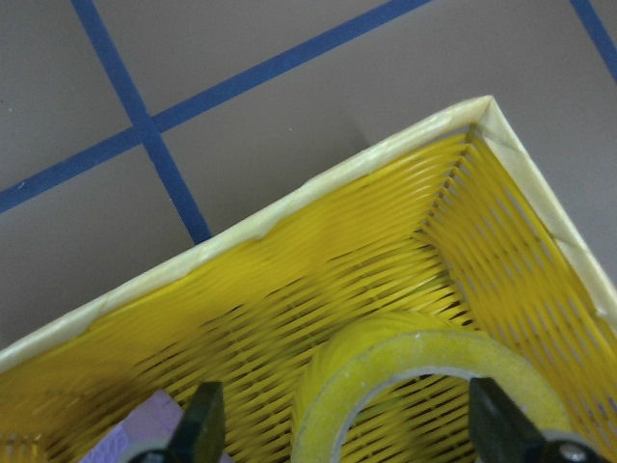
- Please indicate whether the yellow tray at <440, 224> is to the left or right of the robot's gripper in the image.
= right
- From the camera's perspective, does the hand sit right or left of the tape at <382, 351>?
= left
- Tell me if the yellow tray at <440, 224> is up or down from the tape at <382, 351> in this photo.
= up
